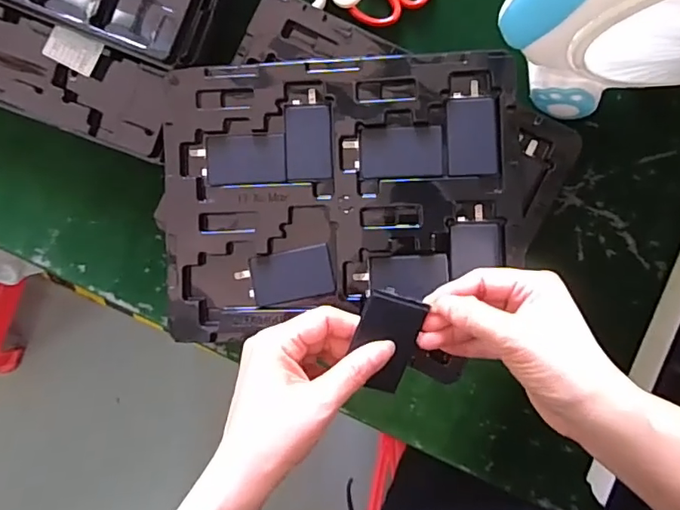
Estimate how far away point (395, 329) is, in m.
0.331
